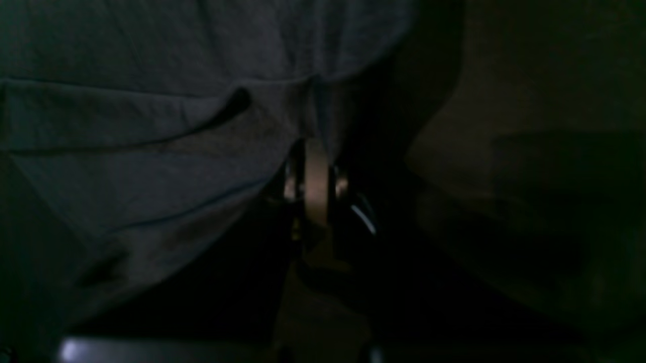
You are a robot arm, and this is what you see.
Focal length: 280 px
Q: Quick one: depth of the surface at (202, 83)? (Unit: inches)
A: 5.8 inches.
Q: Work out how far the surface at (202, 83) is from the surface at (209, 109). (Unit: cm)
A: 1.6 centimeters.
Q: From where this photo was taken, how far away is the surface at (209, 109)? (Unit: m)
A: 0.144 meters.
